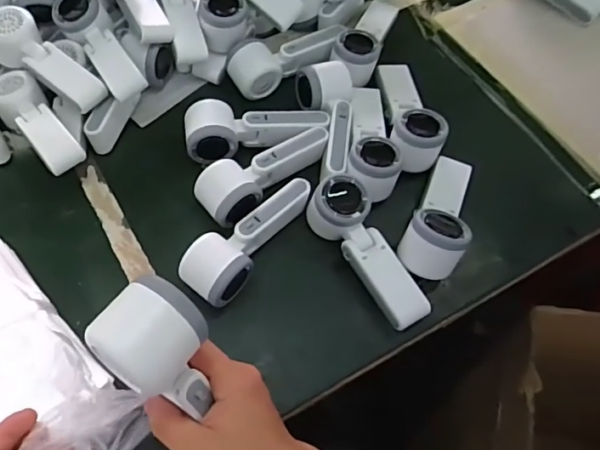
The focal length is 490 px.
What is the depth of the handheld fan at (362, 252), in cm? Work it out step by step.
Opposite edges: (321, 182), (411, 325)
True size ≈ 17.5 cm
Size in pixels = sqrt((411 - 321)^2 + (325 - 182)^2) = 169 px
Distance = focal length * true size / size in pixels = 490 * 17.5 / 169 = 50.7 cm
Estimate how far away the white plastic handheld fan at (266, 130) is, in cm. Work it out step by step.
Opposite edges: (187, 150), (326, 112)
True size ≈ 17.2 cm
Size in pixels = sqrt((326 - 187)^2 + (150 - 112)^2) = 144 px
Distance = focal length * true size / size in pixels = 490 * 17.2 / 144 = 58.5 cm
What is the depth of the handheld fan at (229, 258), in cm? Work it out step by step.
Opposite edges: (302, 178), (205, 301)
True size ≈ 16.3 cm
Size in pixels = sqrt((302 - 205)^2 + (301 - 178)^2) = 157 px
Distance = focal length * true size / size in pixels = 490 * 16.3 / 157 = 50.9 cm
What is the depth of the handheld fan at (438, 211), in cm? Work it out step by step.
Opposite edges: (470, 166), (418, 276)
True size ≈ 13.1 cm
Size in pixels = sqrt((470 - 418)^2 + (276 - 166)^2) = 122 px
Distance = focal length * true size / size in pixels = 490 * 13.1 / 122 = 52.6 cm
